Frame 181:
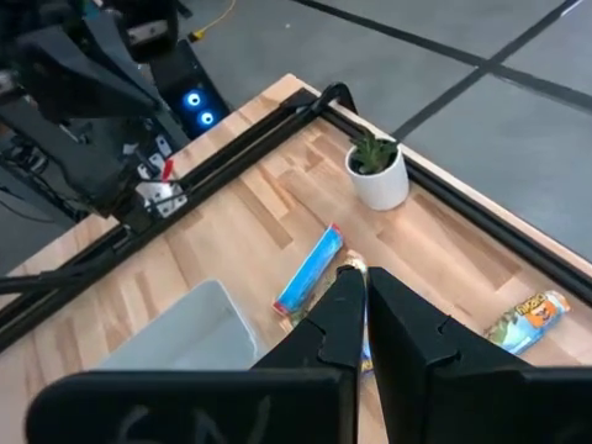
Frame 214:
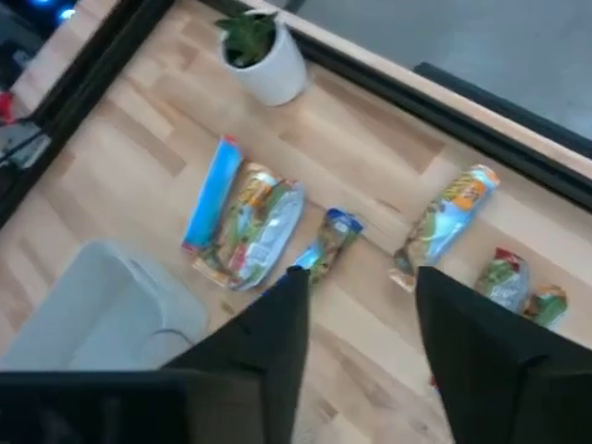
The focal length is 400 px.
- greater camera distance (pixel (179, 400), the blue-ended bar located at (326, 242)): The blue-ended bar located at (326, 242).
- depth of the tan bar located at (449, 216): 34.8 cm.
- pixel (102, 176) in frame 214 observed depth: 55.5 cm.
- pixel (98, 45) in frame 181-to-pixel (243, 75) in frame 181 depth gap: 256.0 cm.
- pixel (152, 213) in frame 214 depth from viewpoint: 50.6 cm.
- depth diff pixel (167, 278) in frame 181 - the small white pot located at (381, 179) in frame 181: 13.9 cm.
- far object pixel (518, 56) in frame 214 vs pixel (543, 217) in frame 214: Pixel (518, 56) in frame 214.
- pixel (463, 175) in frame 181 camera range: 158.2 cm.
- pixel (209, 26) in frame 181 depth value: 363.5 cm.
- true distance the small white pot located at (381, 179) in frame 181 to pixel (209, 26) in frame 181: 365.9 cm.
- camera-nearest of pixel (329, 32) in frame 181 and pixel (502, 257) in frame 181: Pixel (502, 257) in frame 181.
